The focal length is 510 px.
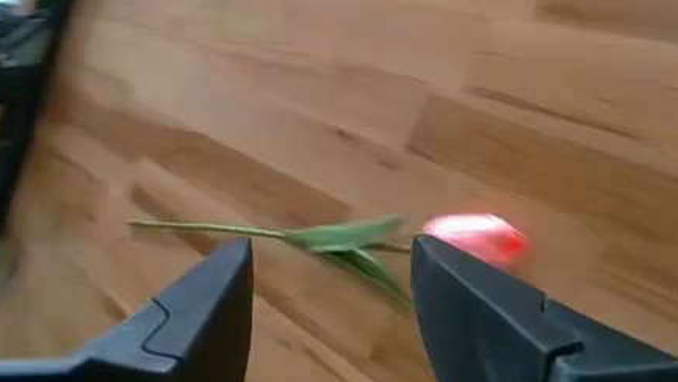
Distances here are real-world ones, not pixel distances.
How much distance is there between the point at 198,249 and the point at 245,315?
0.325m

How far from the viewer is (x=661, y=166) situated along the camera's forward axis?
0.793ft

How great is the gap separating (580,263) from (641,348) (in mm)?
205

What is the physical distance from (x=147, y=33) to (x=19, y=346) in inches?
14.61

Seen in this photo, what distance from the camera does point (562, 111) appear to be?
267mm

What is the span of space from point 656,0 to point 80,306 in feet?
1.668

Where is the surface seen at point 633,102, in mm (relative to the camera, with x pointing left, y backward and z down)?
(-139, -250, -42)

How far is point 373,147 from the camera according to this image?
12.75 inches

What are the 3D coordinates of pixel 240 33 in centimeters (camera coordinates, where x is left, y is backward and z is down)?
(8.0, -40.3, -12.8)

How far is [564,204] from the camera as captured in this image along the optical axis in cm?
26.2

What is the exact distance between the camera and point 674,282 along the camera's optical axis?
0.771 feet

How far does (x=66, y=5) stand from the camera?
0.560m

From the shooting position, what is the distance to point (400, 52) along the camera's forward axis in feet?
1.055

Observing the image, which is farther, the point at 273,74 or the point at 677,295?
the point at 273,74

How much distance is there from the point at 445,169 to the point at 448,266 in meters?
0.213

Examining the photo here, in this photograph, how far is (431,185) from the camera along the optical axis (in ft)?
0.985

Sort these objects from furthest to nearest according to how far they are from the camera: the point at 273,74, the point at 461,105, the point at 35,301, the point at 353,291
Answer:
the point at 35,301 → the point at 273,74 → the point at 353,291 → the point at 461,105

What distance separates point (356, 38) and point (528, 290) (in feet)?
0.934

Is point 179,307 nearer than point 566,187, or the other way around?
point 179,307

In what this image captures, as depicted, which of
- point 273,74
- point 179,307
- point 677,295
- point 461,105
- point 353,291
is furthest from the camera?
point 273,74

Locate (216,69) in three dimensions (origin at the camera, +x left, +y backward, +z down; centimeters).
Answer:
(10.2, -41.3, -10.1)

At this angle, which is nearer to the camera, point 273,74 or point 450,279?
point 450,279

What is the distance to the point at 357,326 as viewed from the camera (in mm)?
316
